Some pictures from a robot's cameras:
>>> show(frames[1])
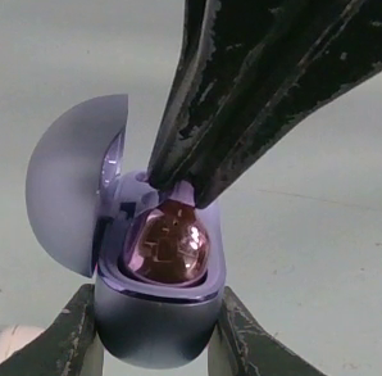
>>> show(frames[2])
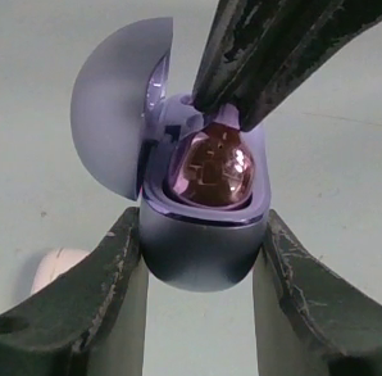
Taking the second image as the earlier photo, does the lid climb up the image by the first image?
no
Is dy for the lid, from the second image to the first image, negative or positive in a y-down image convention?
positive
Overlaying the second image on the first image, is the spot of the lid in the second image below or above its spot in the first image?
above
